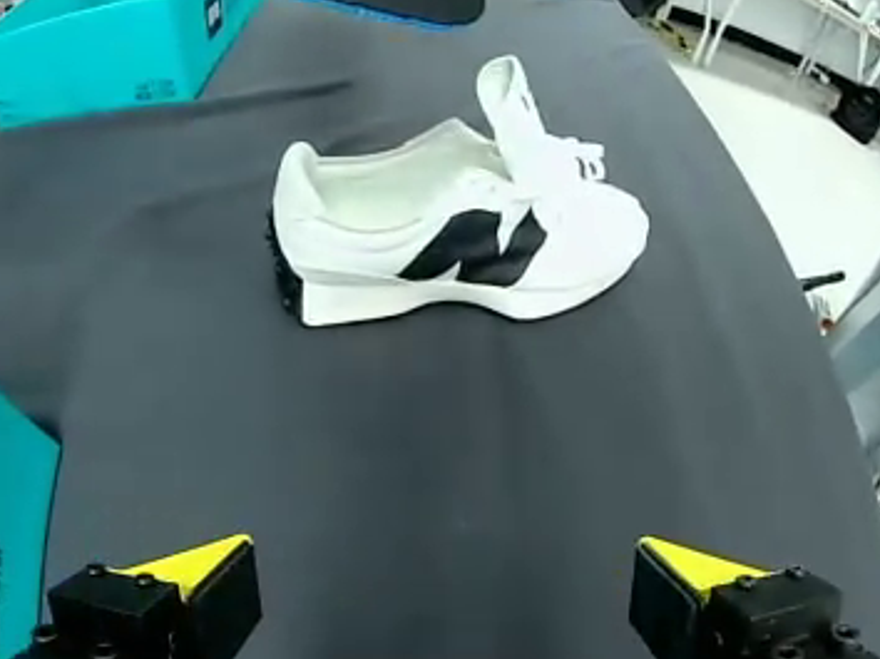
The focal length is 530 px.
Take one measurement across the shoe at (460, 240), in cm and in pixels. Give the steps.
Physical size ≈ 12.9 cm
Edges: (440, 124), (472, 305)
Size in the image = √((472 - 440)² + (305 - 124)²) = 184 px
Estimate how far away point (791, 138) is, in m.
2.273
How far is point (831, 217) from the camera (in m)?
1.915
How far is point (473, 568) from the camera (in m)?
0.291
